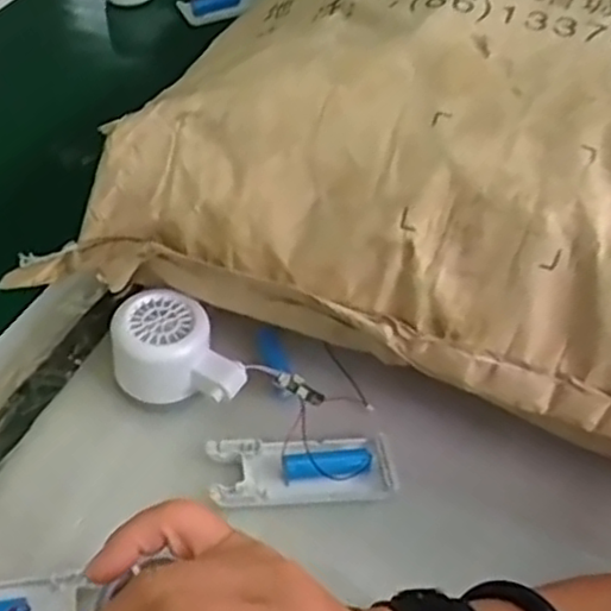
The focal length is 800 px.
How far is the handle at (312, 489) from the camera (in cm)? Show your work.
Edge pixels: (209, 489), (397, 480)
Real size: about 10.6 cm
Apparent size = sqrt((397 - 209)^2 + (489 - 480)^2) = 188 px
Distance = focal length * real size / apparent size = 800 * 10.6 / 188 = 45.1 cm
